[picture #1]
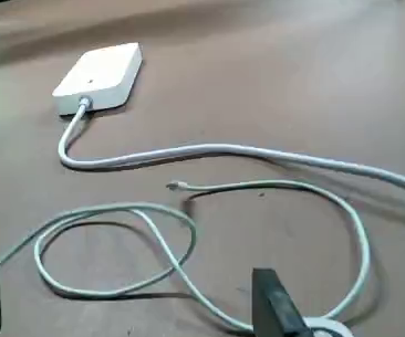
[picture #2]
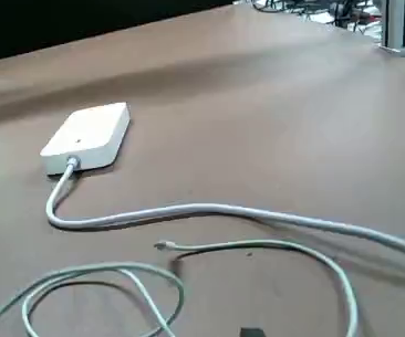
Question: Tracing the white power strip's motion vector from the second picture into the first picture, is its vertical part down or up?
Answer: up

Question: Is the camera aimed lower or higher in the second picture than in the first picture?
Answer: higher

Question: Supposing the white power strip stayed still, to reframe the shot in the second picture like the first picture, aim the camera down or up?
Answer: down

